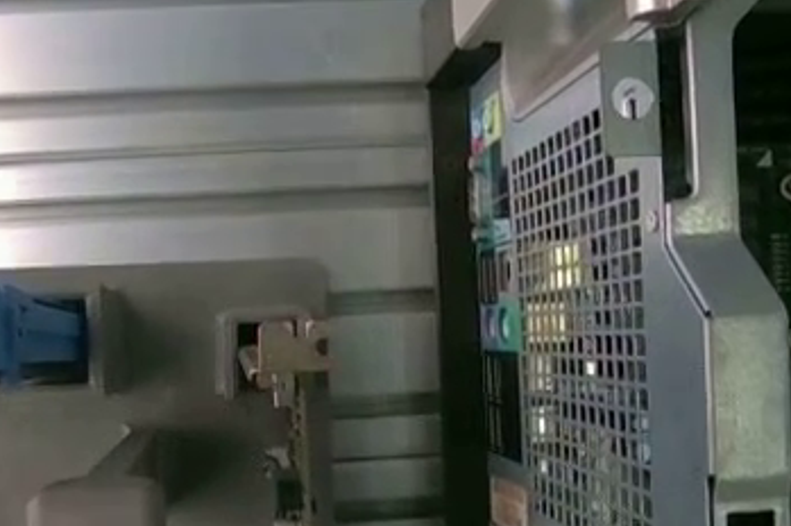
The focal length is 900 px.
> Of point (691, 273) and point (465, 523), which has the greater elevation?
point (691, 273)
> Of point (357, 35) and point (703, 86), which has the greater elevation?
point (703, 86)
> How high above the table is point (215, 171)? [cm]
0.0 cm
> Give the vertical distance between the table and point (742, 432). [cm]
17.0 cm
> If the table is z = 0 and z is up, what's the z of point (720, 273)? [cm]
16.2 cm
